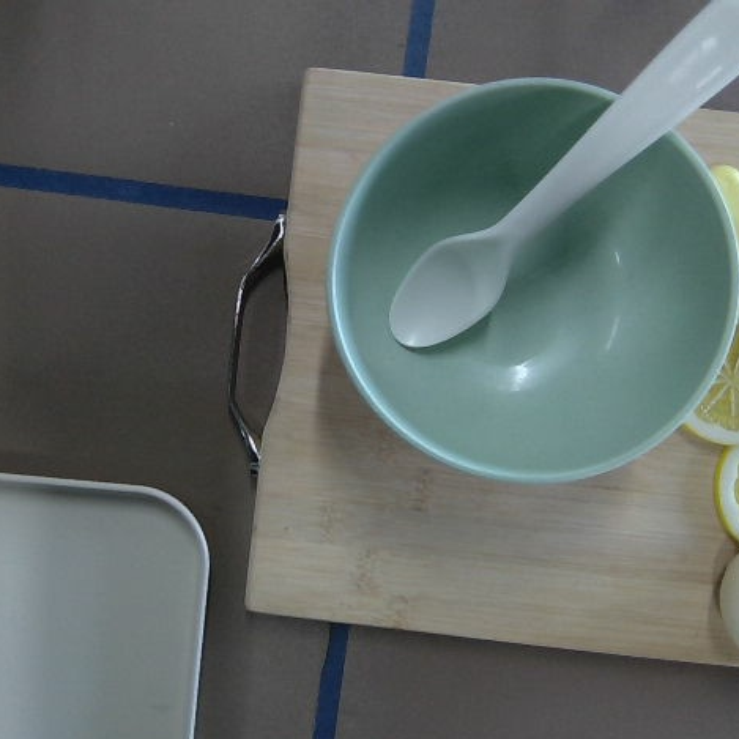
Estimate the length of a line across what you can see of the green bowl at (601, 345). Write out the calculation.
Actual size: about 13.7 cm
Opposite edges: (362, 173), (704, 392)
Size in pixels = sqrt((704 - 362)^2 + (392 - 173)^2) = 406 px
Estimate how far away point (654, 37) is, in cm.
32.4
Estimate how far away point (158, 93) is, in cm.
32.7
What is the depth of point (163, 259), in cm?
32.9
